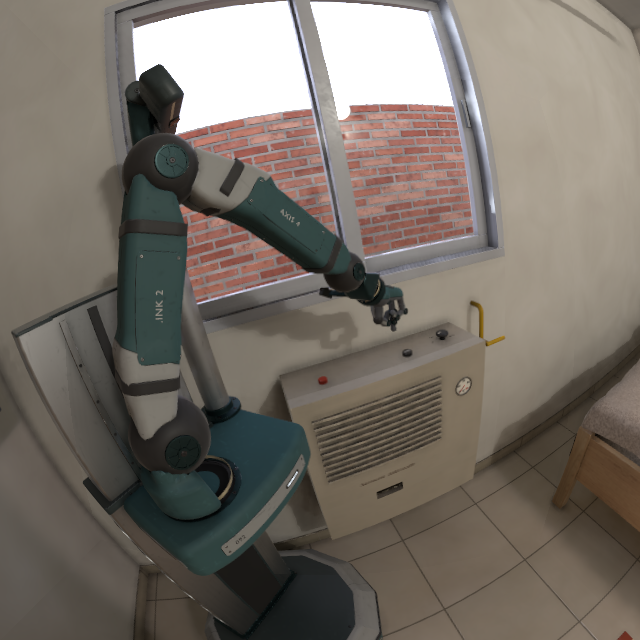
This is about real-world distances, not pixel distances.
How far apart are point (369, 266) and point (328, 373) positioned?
12.85 inches

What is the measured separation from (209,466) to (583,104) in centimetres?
192.2

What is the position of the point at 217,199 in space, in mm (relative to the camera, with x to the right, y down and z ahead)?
(-125, -147, 365)

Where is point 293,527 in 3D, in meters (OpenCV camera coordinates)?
(-0.105, 0.818, 1.099)

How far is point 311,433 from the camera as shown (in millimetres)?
758

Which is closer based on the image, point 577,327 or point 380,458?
point 380,458

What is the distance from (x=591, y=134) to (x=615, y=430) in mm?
1298

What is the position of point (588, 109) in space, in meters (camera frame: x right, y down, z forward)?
(1.272, -0.997, 0.926)

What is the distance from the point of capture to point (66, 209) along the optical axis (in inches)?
24.04

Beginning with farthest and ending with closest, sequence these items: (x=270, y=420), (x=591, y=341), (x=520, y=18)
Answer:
(x=591, y=341) → (x=520, y=18) → (x=270, y=420)

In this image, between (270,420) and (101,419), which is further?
(270,420)

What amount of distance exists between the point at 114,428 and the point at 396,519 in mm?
1219

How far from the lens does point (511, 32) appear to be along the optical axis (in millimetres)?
742

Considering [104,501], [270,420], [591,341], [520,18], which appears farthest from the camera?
[591,341]

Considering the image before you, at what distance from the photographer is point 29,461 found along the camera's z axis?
0.656 metres

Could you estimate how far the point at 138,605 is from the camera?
0.797 metres

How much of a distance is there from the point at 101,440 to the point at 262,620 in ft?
2.473

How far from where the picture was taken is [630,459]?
651 millimetres

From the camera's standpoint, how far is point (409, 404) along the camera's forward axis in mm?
802

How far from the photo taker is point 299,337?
2.871ft

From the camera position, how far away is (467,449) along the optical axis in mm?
951

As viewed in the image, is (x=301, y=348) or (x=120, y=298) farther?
(x=301, y=348)

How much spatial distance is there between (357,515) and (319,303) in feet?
2.235
